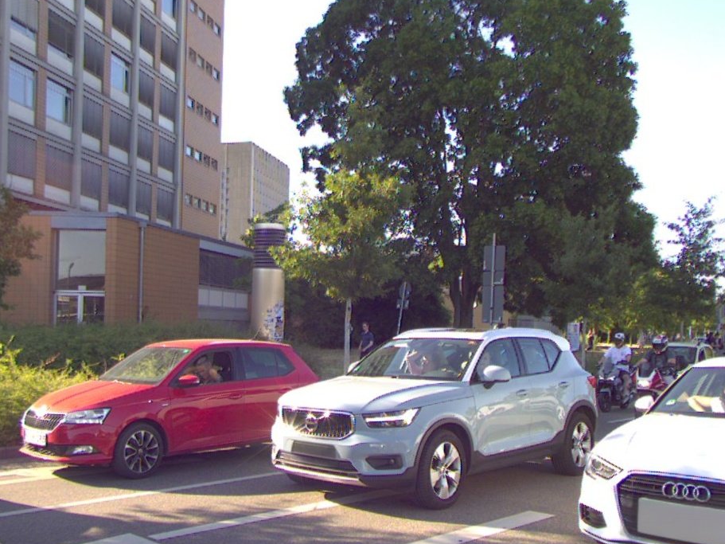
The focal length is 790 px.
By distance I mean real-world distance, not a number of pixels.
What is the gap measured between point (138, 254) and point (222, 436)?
20113 mm

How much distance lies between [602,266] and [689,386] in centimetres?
1872

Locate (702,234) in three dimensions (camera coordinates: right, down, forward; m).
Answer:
(13.91, -1.41, 34.74)

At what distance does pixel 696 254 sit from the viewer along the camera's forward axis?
34.2m

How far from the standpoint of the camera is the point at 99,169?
47895 millimetres

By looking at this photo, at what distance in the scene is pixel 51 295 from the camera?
26858 mm

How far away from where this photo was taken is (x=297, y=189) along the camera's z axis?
610 inches

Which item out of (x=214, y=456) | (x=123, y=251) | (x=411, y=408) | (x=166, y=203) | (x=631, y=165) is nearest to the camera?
(x=411, y=408)

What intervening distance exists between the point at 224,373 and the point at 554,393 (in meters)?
3.84

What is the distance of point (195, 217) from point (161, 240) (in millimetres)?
32559

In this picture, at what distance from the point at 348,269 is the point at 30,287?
53.4 ft

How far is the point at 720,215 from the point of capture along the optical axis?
110ft

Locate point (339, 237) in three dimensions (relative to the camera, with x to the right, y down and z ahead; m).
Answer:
(-0.47, -0.63, 15.53)

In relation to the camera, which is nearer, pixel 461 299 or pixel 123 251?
pixel 123 251

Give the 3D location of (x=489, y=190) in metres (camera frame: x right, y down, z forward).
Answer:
(5.56, -3.41, 36.30)

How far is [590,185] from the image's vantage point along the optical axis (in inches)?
1416

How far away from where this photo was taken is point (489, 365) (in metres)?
7.80

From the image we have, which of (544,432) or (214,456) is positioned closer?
(544,432)

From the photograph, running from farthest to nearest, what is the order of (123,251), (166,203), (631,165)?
(166,203) > (631,165) > (123,251)

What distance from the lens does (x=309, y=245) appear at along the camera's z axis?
16.2m

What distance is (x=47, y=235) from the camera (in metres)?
26.9

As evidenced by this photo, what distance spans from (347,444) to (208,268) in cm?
2791

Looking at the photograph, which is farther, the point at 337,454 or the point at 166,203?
the point at 166,203
